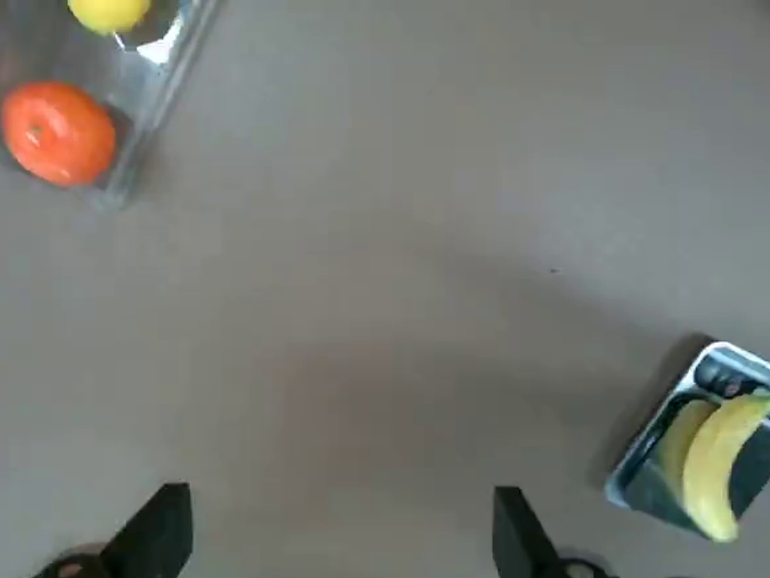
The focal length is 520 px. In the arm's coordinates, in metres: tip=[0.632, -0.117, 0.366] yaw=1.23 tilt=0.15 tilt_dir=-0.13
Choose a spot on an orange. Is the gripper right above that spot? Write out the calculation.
Orange: pixel (59, 133)
Where the gripper would land: (359, 276)
Error right in the picture ≈ -0.227 m
Error up in the picture ≈ 0.129 m
Picture right, in the arm's axes = (cos(yaw), sin(yaw)) = (cos(1.23), sin(1.23)) = (0.334, 0.942)
Picture up, in the arm's axes = (-sin(yaw), cos(yaw)) = (-0.942, 0.334)
Move = error right × picture right + error up × picture up = -0.227 × (0.334, 0.942) + 0.129 × (-0.942, 0.334) = (-0.197, -0.171) m
Target = tip + move = (0.632, -0.117) + (-0.197, -0.171) = (0.435, -0.288) m
Distance to move = √((-0.197)² + (-0.171)²) = 0.261 m
Lined up (within 0.02 m)? 0.261 ≥ 0.02, so no
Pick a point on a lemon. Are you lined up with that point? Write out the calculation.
Lemon: pixel (100, 20)
Where the gripper would land: (359, 276)
Error right in the picture ≈ -0.184 m
Error up in the picture ≈ 0.205 m
Picture right, in the arm's axes = (cos(yaw), sin(yaw)) = (cos(1.23), sin(1.23)) = (0.334, 0.942)
Picture up, in the arm's axes = (-sin(yaw), cos(yaw)) = (-0.942, 0.334)
Move = error right × picture right + error up × picture up = -0.184 × (0.334, 0.942) + 0.205 × (-0.942, 0.334) = (-0.255, -0.105) m
Target = tip + move = (0.632, -0.117) + (-0.255, -0.105) = (0.377, -0.222) m
Distance to move = √((-0.255)² + (-0.105)²) = 0.276 m
Lined up (within 0.02 m)? 0.276 ≥ 0.02, so no
